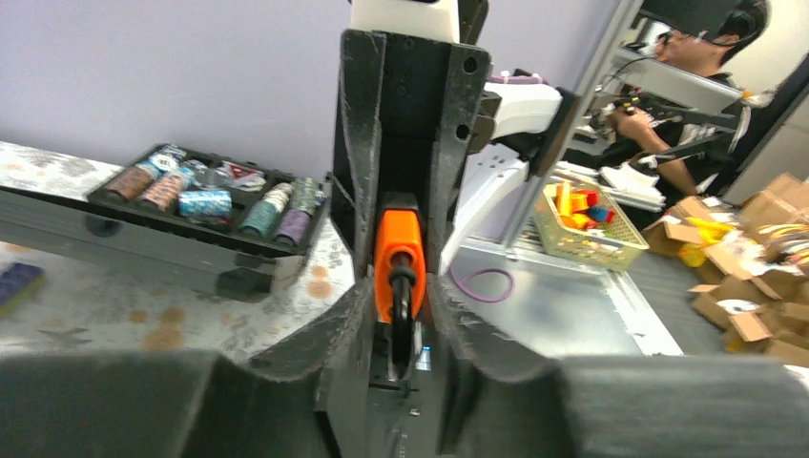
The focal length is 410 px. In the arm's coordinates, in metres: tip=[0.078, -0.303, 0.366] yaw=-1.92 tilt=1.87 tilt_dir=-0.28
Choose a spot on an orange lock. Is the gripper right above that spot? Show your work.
Orange lock: at (400, 248)
Going straight down, the gripper lands at: (400, 285)
Gap right in the picture ~ -0.002 m
Gap up in the picture ~ 0.012 m
Picture right, in the arm's axes = (cos(yaw), sin(yaw)) = (cos(-1.92), sin(-1.92)) = (-0.342, -0.940)
Picture up, in the arm's axes = (-sin(yaw), cos(yaw)) = (0.940, -0.342)
Move = gap right * picture right + gap up * picture up = -0.002 * (-0.342, -0.940) + 0.012 * (0.940, -0.342) = (0.012, -0.002) m
Goal = tip + move = (0.078, -0.303) + (0.012, -0.002) = (0.090, -0.305) m
Distance to move = sqrt(0.012**2 + (-0.002)**2) = 0.012 m
Lined up (within 0.02 m)? 0.012 < 0.02, so yes
